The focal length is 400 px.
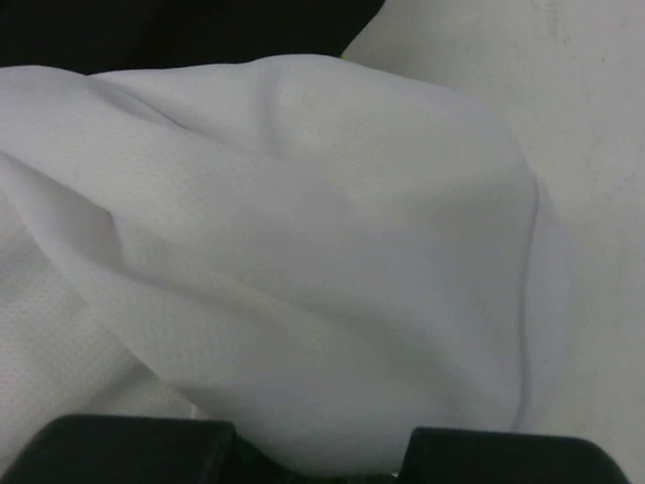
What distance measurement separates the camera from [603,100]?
17.3 centimetres

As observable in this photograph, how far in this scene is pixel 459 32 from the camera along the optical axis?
172 millimetres

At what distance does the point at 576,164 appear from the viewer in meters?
0.173

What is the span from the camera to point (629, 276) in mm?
174

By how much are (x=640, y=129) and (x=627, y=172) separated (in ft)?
0.065

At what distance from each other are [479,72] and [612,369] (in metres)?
0.144

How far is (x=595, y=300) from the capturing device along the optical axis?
0.174 meters

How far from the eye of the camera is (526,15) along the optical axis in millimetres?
173

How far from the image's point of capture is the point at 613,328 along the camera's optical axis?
0.174 meters

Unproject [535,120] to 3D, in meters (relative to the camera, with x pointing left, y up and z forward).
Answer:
(-0.095, 0.053, 0.173)

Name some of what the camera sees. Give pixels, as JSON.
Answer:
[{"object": "white t-shirt", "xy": [303, 253]}]

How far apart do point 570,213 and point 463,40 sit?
0.089 metres

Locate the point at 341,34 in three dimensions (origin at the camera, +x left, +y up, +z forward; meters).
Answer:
(-0.009, 0.091, 0.175)

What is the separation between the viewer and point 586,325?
17.4 centimetres
